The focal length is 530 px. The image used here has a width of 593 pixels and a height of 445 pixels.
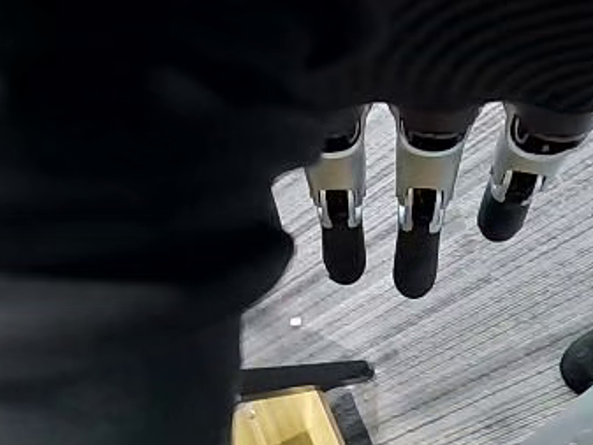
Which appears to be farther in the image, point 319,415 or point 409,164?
point 319,415

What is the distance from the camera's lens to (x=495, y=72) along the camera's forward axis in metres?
0.076

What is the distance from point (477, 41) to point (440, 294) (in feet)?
1.652

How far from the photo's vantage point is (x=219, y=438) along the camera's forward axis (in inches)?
2.46

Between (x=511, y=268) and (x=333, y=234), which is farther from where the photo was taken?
(x=511, y=268)

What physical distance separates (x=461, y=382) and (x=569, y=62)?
0.497 metres

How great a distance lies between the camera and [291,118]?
0.058 meters

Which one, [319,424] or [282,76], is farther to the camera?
[319,424]

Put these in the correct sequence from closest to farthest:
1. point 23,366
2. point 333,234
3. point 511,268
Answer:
point 23,366
point 333,234
point 511,268

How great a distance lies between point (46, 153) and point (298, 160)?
2.6cm

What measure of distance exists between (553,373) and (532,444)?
1.272ft

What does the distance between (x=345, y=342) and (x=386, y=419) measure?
0.100 metres

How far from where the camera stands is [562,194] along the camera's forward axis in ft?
1.626

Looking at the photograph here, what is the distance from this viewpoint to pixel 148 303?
5.2cm

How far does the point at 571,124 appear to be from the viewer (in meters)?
0.108

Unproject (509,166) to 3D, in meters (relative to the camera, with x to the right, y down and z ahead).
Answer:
(0.057, -0.015, 0.139)

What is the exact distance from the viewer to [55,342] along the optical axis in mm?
50

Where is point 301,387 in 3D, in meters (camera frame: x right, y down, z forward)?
(0.003, 0.158, 0.492)

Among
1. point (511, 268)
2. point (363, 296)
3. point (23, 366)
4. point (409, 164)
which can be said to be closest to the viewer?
point (23, 366)

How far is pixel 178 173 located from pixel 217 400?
0.027 metres

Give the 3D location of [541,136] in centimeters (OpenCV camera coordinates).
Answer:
(5.6, -2.0, 12.0)

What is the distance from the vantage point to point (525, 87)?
0.081 meters

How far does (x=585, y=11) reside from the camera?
66 millimetres
